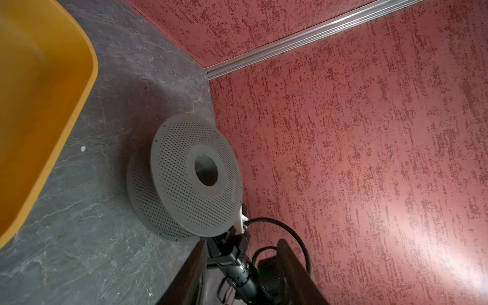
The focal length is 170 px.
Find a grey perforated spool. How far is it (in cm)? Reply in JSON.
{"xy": [204, 208], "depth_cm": 26.2}
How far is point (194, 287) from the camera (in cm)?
7.1
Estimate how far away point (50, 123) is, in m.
0.179
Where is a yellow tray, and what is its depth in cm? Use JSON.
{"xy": [48, 56], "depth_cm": 20.8}
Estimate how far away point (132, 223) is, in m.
0.287
